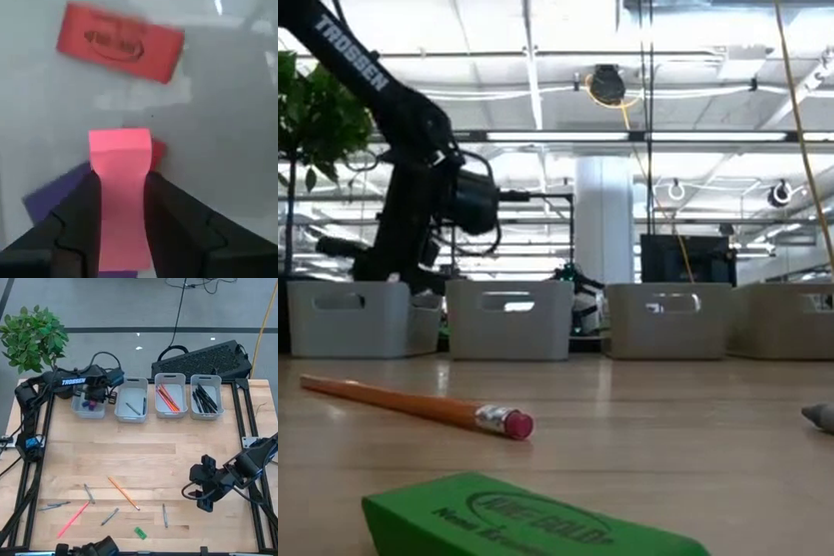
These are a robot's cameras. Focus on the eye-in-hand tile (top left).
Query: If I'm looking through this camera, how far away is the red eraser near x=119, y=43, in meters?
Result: about 0.122 meters
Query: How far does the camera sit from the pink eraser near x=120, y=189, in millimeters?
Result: about 102 millimeters
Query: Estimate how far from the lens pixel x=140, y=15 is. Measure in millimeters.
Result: about 122 millimeters
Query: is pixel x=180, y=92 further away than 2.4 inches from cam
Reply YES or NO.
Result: YES
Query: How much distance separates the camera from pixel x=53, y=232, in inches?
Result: about 2.5 inches
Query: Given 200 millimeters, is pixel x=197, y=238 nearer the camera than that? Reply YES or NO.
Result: YES
